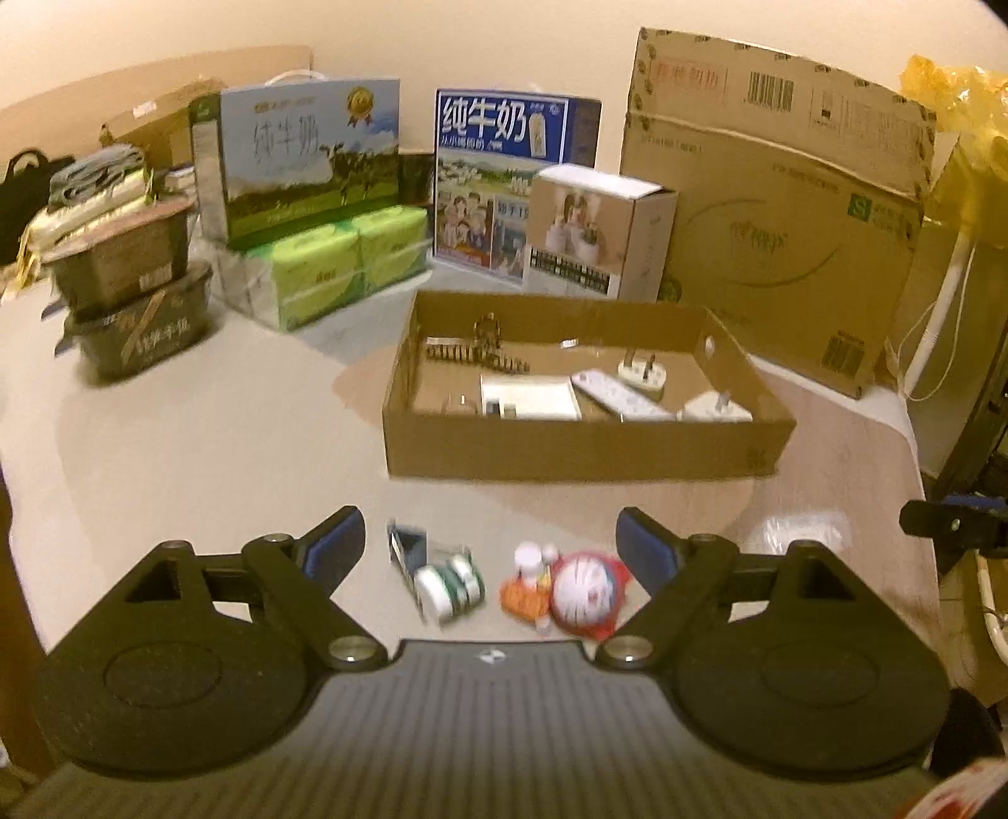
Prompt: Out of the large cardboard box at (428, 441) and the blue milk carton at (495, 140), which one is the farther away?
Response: blue milk carton

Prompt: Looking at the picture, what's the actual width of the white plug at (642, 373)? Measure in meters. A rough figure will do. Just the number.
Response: 0.05

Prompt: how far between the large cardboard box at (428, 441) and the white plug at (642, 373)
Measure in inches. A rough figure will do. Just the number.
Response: 9

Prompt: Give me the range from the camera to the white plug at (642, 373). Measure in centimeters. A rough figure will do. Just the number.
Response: 46

